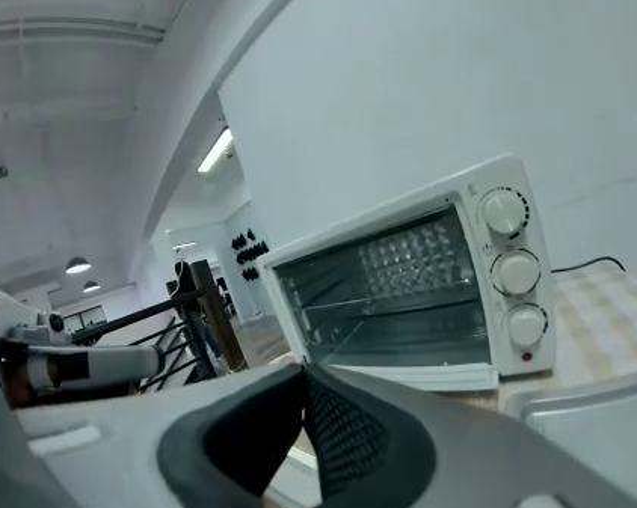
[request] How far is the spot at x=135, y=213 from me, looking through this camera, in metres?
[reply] 2.83
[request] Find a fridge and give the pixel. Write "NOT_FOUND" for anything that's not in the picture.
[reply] NOT_FOUND
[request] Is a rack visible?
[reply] Yes
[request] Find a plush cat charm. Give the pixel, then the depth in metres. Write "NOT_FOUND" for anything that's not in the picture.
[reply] NOT_FOUND
